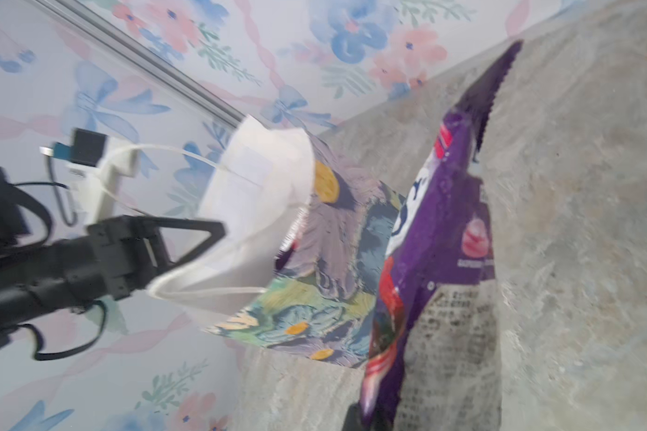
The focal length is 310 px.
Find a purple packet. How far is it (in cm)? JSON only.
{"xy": [433, 366], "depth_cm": 8.6}
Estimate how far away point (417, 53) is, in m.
0.54
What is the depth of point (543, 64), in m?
0.42
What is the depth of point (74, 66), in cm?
56.9
